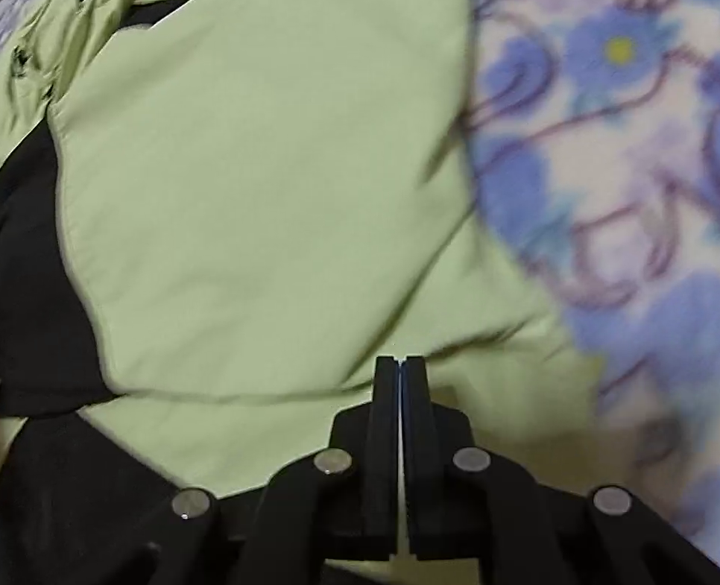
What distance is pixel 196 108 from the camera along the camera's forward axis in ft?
0.665

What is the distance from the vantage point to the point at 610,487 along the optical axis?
0.217ft

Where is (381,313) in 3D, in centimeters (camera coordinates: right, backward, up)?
(0.7, -14.8, -0.7)

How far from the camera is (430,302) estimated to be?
14.1 centimetres

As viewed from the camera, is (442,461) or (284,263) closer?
(442,461)

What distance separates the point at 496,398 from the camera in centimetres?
14.5

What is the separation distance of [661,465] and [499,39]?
17.5 cm

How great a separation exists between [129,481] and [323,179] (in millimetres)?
172

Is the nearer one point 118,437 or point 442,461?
point 442,461

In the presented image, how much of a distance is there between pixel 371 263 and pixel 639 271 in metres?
0.092

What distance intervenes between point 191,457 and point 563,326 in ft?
0.511

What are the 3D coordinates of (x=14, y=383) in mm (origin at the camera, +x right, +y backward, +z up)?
(-234, -240, -67)

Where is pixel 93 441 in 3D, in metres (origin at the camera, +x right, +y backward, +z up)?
(-0.143, -0.206, -0.082)

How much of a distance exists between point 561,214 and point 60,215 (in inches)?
10.86

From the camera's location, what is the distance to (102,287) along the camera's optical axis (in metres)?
0.215

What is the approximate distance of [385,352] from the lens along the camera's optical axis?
147mm

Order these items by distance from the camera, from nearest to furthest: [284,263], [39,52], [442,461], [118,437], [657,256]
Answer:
[442,461] < [657,256] < [284,263] < [118,437] < [39,52]

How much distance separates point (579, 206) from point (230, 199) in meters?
0.137

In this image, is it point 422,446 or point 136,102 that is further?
point 136,102

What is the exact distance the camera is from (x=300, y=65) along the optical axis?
0.578 ft

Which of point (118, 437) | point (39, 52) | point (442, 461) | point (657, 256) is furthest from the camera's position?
point (39, 52)

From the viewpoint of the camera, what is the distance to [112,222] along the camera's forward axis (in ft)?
0.716

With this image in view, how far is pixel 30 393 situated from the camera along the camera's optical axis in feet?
0.759
